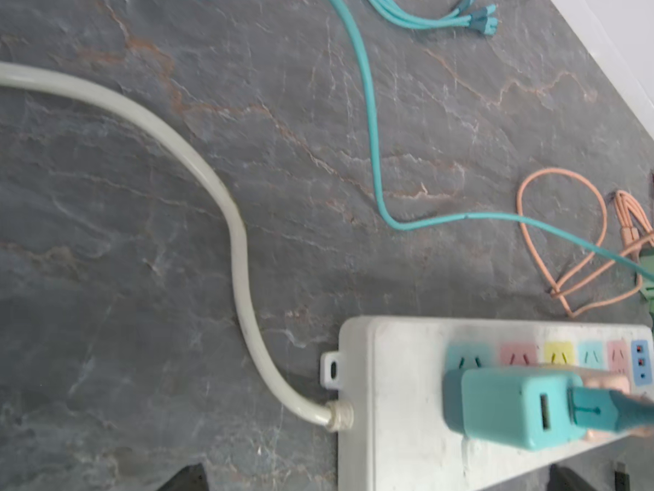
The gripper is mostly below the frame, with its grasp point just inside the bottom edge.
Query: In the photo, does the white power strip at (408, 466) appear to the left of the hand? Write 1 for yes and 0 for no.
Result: 0
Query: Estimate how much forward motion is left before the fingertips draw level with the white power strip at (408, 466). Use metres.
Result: 0.042
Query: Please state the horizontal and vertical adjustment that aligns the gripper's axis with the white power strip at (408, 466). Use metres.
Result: right 0.013 and down 0.052
